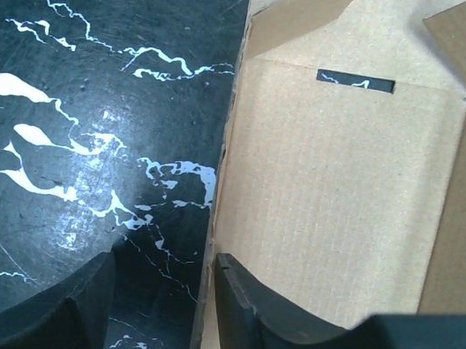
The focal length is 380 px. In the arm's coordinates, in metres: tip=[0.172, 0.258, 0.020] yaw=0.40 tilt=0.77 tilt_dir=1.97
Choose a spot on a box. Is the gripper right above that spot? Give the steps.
Box: pixel (385, 209)
Spot straight below the gripper: (162, 257)
Offset right in the picture ≈ 0.088 m
Offset up in the picture ≈ 0.019 m
Picture right, in the arm's axes = (cos(yaw), sin(yaw)) = (cos(0.40), sin(0.40)) = (0.921, 0.389)
Picture up, in the arm's axes = (-sin(yaw), cos(yaw)) = (-0.389, 0.921)
Move = offset right · picture right + offset up · picture up = 0.088 · (0.921, 0.389) + 0.019 · (-0.389, 0.921) = (0.074, 0.052) m
New position = tip + move = (0.172, 0.258) + (0.074, 0.052) = (0.246, 0.310) m
Length of the move = √(0.074² + 0.052²) = 0.090 m
Lined up (within 0.02 m)? 0.090 ≥ 0.02, so no
